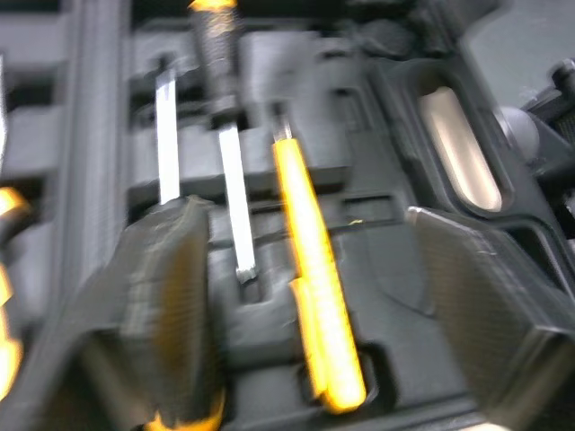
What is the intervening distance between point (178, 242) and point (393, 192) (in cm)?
11.2

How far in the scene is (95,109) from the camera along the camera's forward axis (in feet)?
0.509

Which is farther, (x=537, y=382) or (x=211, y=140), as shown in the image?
(x=211, y=140)

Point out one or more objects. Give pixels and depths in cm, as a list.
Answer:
- tester pen [315,306]: 12.1 cm

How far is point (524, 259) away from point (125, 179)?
0.438ft

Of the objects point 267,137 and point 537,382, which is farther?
point 267,137

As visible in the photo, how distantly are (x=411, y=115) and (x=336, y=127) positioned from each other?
4.1cm

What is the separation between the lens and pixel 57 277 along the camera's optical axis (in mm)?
116

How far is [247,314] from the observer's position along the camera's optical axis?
4.68 inches

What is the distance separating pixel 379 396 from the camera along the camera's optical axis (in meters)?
0.115

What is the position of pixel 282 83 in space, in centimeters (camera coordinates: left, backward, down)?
(0.3, -17.7, -6.7)

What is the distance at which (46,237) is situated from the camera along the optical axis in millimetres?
126

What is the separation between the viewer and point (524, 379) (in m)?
0.062

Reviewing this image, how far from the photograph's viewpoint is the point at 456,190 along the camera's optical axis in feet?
0.516

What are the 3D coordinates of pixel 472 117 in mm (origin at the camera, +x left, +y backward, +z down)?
(-97, -184, -52)

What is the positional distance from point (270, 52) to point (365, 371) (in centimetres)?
15.9

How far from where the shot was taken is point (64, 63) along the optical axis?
0.537 ft

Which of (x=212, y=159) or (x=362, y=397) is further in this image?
(x=212, y=159)
